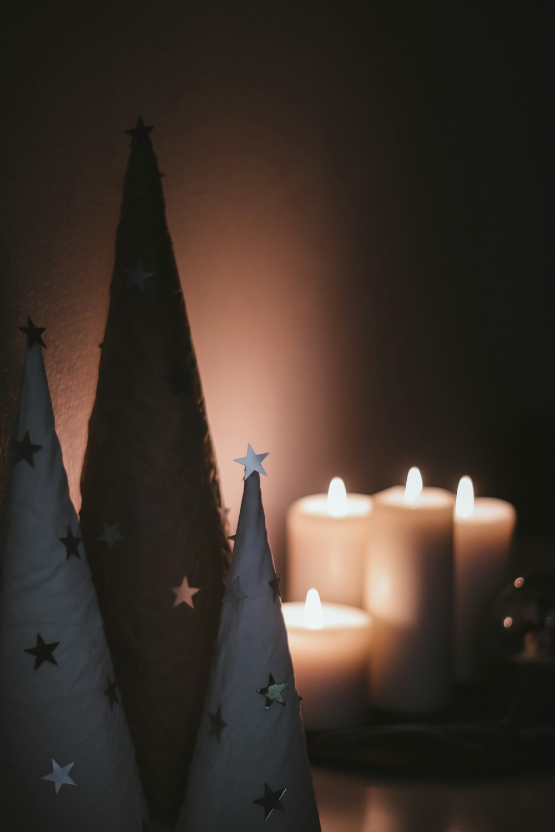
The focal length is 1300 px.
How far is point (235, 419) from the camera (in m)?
1.038
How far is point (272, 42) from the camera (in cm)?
101.8
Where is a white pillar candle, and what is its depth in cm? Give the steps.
Position in the image: (410, 597)
Opposite edges: (410, 711), (412, 468)
Apparent size = √((412 - 410)² + (711 - 468)²) = 243 px
Physical size ≈ 19.0 cm
Distance from the camera = focal length · physical size / apparent size = 1300 · 19.0 / 243 = 101.6 cm
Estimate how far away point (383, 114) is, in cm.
112.7
